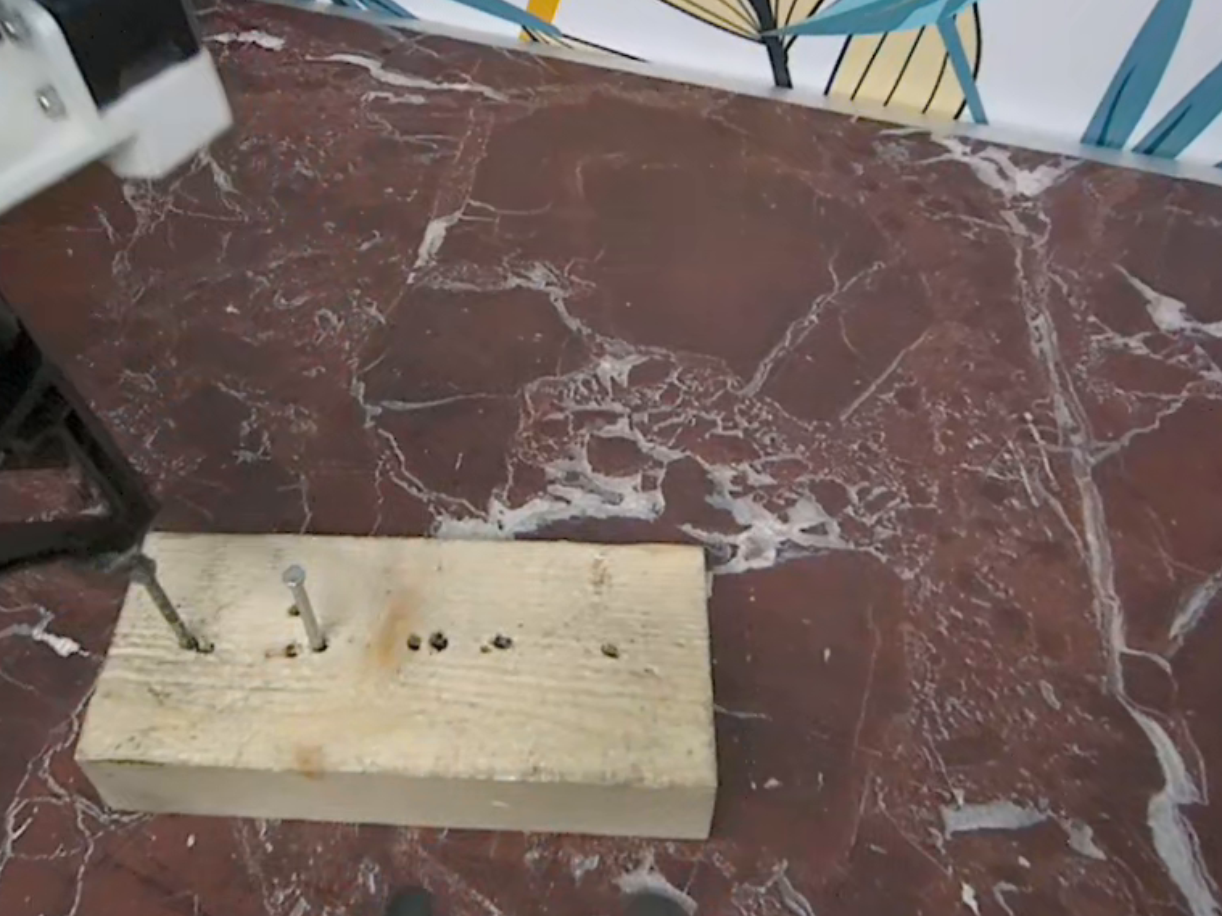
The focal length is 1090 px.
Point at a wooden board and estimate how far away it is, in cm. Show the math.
Position in the image: (458, 713)
Edge pixels: (100, 676), (710, 692)
Size in pixels = √((710 − 100)² + (692 − 676)²) = 610 px
Actual size ≈ 20.1 cm
Depth = focal length × actual size / size in pixels = 1090 × 20.1 / 610 = 35.9 cm
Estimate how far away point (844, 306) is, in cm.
50.5
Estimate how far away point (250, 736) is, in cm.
34.5
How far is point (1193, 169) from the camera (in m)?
0.57
